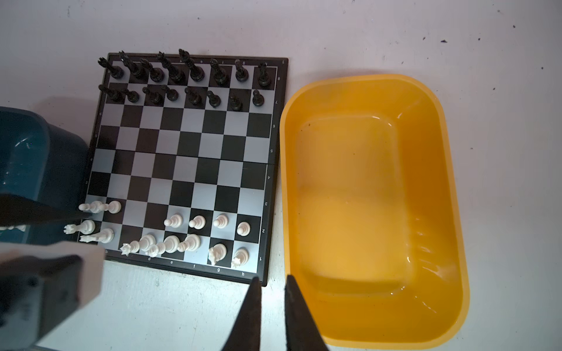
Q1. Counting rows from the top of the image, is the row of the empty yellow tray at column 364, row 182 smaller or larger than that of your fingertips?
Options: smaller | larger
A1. smaller

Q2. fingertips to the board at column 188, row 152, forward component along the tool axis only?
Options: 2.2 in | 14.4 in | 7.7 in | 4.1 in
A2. 7.7 in

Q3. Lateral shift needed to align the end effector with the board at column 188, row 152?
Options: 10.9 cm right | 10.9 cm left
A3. 10.9 cm left

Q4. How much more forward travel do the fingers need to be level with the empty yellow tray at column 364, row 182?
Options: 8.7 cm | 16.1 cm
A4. 16.1 cm

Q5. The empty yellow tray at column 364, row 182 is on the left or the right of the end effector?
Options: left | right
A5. right

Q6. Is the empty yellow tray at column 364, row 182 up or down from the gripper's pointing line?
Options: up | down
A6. down

